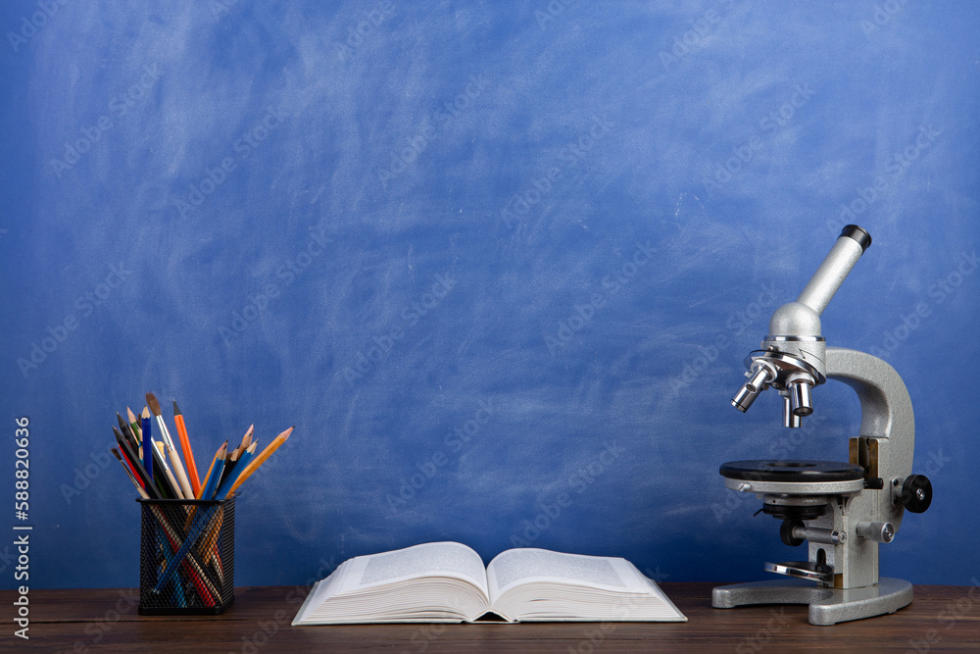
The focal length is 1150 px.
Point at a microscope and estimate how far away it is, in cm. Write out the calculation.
Pixel: (829, 486)
Edge pixels: (835, 622), (844, 227)
Size in the image = √((844 − 835)² + (622 − 227)²) = 395 px
True size ≈ 34.5 cm
Depth = focal length × true size / size in the image = 1150 × 34.5 / 395 = 100.4 cm
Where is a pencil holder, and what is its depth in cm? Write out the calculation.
Pixel: (186, 557)
Edge pixels: (179, 614), (194, 500)
Size in the image = √((194 − 179)² + (614 − 500)²) = 115 px
True size ≈ 9.8 cm
Depth = focal length × true size / size in the image = 1150 × 9.8 / 115 = 98.0 cm
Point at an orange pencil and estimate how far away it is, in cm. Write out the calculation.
Pixel: (186, 450)
Edge pixels: (173, 400), (198, 494)
Size in the image = √((198 − 173)² + (494 − 400)²) = 97 px
True size ≈ 8.6 cm
Depth = focal length × true size / size in the image = 1150 × 8.6 / 97 = 102.0 cm
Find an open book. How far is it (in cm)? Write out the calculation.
Pixel: (484, 589)
Edge pixels: (311, 592), (658, 589)
Size in the image = √((658 − 311)² + (592 − 589)²) = 347 px
True size ≈ 29.5 cm
Depth = focal length × true size / size in the image = 1150 × 29.5 / 347 = 97.8 cm
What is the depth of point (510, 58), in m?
1.156
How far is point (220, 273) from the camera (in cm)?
113.5
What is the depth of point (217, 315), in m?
1.132
